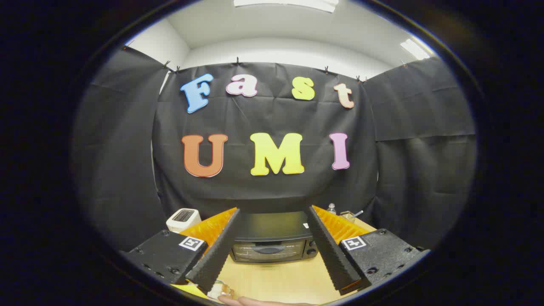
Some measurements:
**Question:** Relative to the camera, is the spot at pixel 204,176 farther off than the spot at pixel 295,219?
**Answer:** Yes.

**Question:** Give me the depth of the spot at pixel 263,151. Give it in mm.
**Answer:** 857 mm.

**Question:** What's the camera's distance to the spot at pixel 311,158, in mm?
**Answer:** 905 mm.

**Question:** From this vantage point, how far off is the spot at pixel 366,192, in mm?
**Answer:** 959 mm.

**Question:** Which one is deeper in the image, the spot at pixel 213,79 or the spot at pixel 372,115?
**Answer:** The spot at pixel 372,115.

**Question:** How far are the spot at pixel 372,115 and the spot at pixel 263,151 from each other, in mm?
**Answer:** 1073 mm.

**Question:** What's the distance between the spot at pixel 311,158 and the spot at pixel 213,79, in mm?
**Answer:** 987 mm.

